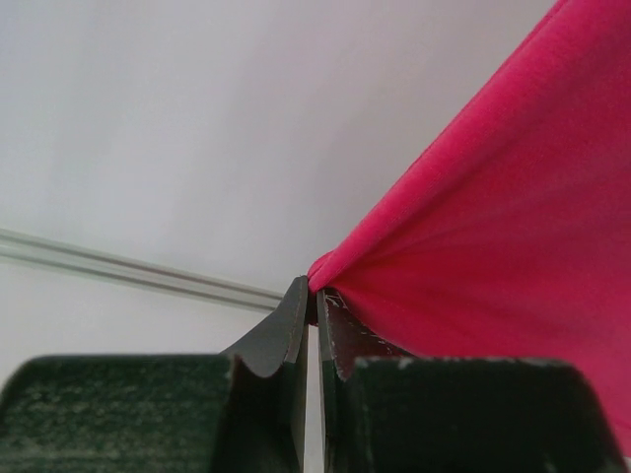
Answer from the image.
point <30, 414> to point <210, 268> straight line (mm) ... 600
point <279, 373> distance to camera (mm) ... 60
measured depth of point <225, 204> (mm) ... 543
point <210, 268> camera depth (mm) ... 612
